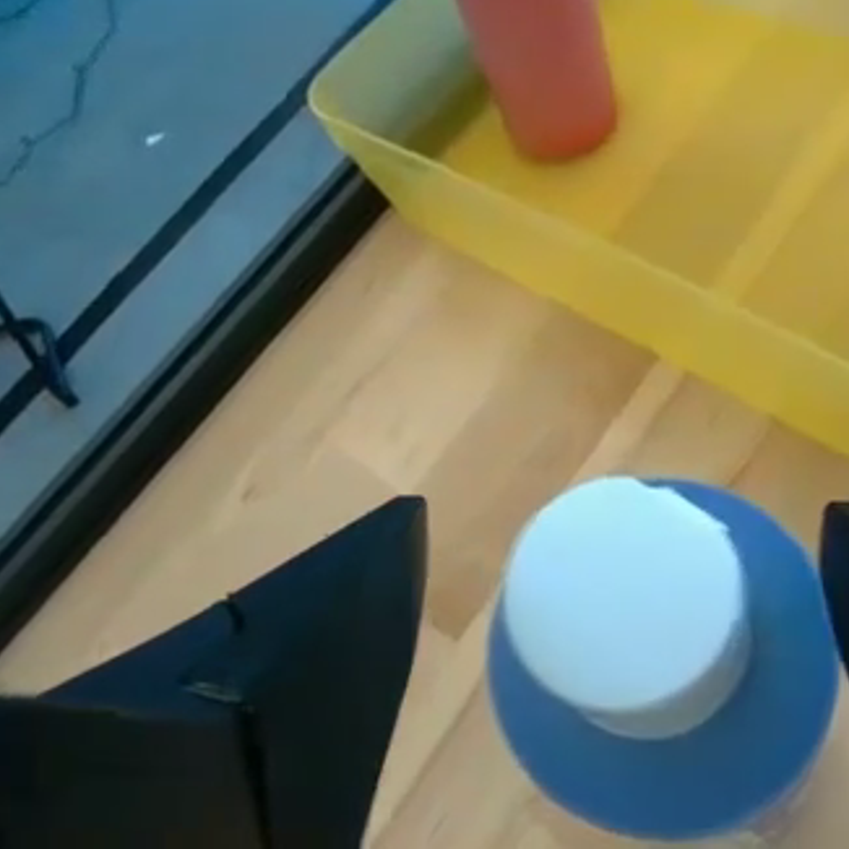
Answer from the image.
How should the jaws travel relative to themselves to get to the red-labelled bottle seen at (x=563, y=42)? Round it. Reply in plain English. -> Move the gripper 0cm left, 7cm up and 24cm forward.
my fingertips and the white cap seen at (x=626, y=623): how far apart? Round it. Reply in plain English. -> Around 2cm, I'd say.
